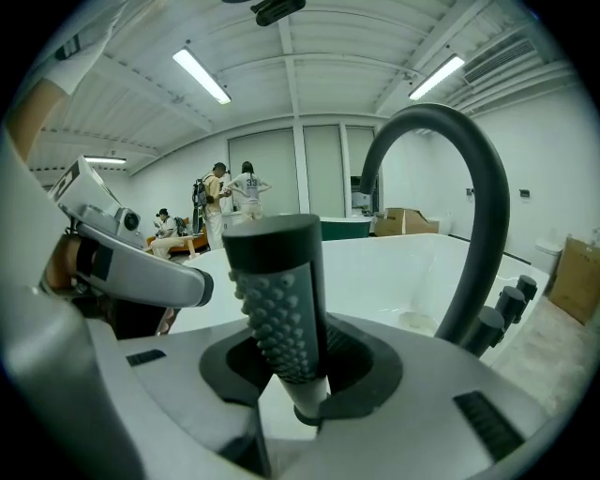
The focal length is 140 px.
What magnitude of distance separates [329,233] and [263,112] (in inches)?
112.56

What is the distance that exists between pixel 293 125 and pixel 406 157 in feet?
8.653

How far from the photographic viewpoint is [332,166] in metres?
2.848

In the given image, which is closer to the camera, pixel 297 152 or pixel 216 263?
pixel 216 263

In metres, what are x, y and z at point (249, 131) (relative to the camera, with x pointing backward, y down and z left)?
(-2.592, -2.414, 1.150)

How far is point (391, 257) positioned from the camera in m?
0.739

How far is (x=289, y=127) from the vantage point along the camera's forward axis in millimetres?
2627

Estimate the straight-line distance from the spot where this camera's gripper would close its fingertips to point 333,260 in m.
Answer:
0.677

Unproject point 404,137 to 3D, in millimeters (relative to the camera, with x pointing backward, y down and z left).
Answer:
(-2431, -2402, -2395)

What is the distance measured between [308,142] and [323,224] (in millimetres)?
2217

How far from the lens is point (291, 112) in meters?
2.303

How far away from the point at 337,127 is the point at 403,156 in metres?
1.656

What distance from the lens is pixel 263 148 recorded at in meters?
2.797

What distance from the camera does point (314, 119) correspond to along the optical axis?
2498 mm

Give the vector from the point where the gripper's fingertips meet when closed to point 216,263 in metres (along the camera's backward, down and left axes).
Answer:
(-0.632, 0.083, 0.485)

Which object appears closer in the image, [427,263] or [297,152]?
[427,263]

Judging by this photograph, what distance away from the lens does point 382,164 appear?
265.0 centimetres

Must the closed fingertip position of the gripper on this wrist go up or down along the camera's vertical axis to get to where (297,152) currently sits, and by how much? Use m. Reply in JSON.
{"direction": "up", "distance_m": 1.905}

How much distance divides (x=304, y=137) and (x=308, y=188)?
1.165m

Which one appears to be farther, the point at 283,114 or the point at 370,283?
the point at 283,114

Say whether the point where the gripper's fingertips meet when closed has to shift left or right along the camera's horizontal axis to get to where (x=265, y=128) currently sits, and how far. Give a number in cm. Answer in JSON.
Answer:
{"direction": "left", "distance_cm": 77.5}

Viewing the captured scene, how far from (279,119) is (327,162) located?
1428 millimetres

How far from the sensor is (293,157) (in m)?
2.843

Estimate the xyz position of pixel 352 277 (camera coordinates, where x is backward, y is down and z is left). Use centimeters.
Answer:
(-76.2, 21.3, -28.5)

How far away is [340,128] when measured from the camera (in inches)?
99.24
